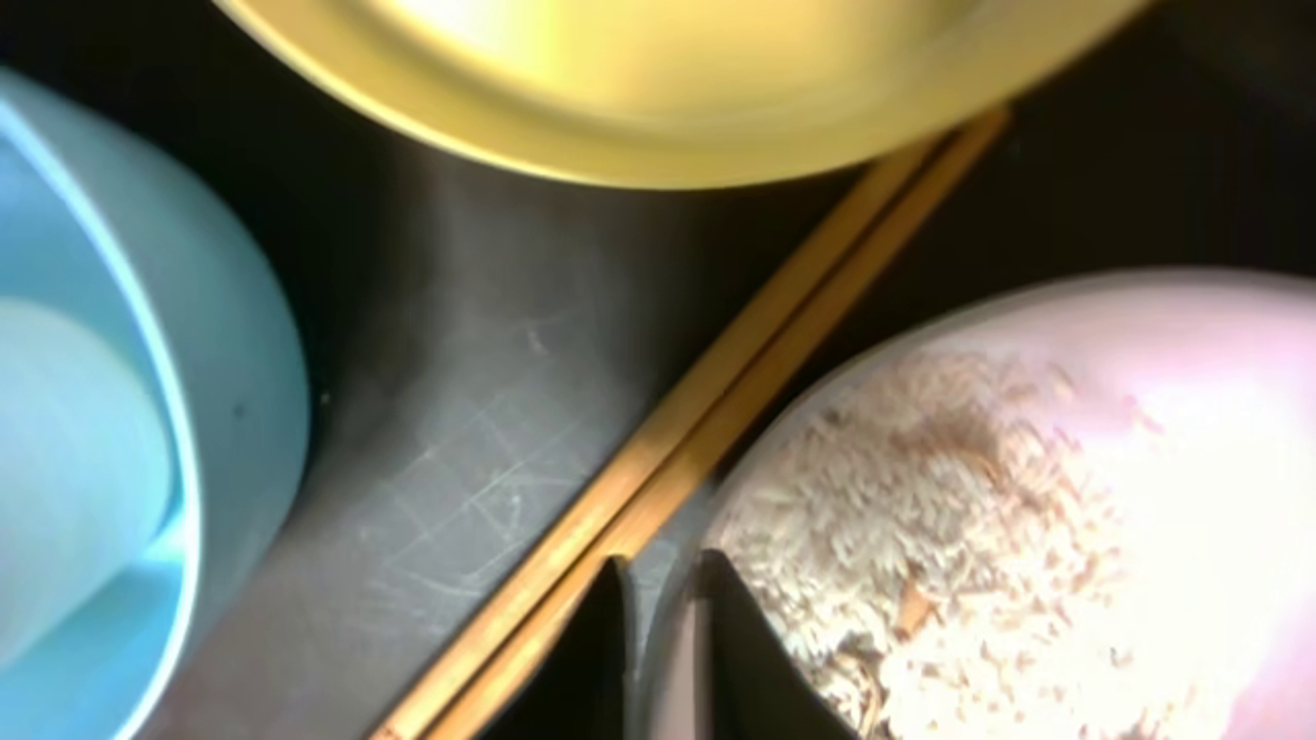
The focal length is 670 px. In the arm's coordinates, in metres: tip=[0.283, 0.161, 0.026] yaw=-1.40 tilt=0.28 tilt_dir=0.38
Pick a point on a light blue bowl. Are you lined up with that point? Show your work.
Light blue bowl: at (130, 253)
Where the gripper would land: (663, 518)
Error right in the picture ≈ -0.063 m
Error up in the picture ≈ 0.051 m
Picture right, in the arm's axes = (cos(yaw), sin(yaw)) = (cos(-1.40), sin(-1.40)) = (0.170, -0.985)
Picture up, in the arm's axes = (-sin(yaw), cos(yaw)) = (0.985, 0.170)
Move = error right * picture right + error up * picture up = -0.063 * (0.170, -0.985) + 0.051 * (0.985, 0.170) = (0.040, 0.071) m
New position = tip + move = (0.283, 0.161) + (0.040, 0.071) = (0.323, 0.232) m
Length of the move = sqrt(0.040^2 + 0.071^2) = 0.081 m
Lined up (within 0.02 m)? 0.081 >= 0.02, so no
